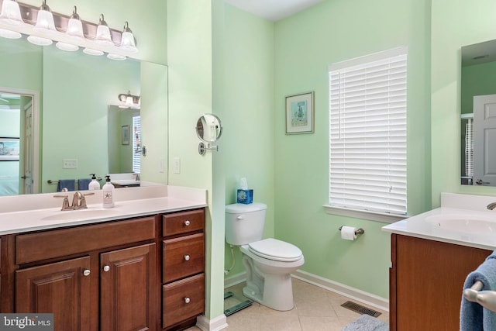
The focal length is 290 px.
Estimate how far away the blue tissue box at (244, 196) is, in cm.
271.8
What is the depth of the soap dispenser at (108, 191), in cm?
198.2
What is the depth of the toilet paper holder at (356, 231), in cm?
242.0
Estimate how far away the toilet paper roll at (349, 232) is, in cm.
242.2
